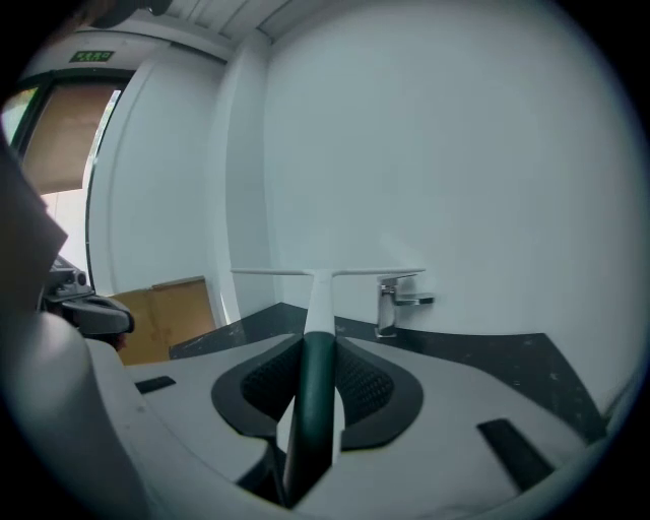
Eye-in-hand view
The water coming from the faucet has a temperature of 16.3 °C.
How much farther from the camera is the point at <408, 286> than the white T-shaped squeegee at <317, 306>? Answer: 26.0 cm.
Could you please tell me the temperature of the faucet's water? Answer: 16.3 °C
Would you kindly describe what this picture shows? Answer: A fisheye view shows a gripper holding a T-shaped tool with a dark green handle over a dark speckled counter with a faucet, beside a white wall, with cardboard and a window to the left.
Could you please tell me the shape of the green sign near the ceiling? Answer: The green sign is rectangular.
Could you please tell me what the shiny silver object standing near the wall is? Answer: It is a faucet.
